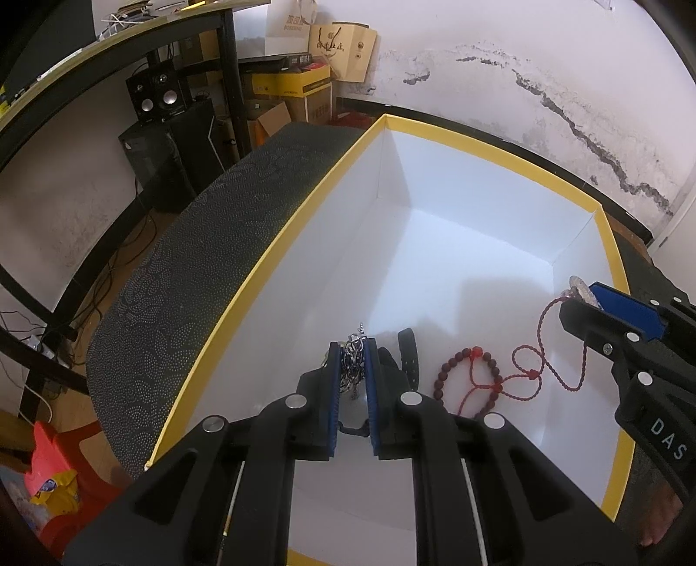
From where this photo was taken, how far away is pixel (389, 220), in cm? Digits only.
28.3
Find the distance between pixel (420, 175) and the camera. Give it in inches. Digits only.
10.1
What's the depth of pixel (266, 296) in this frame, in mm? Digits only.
135
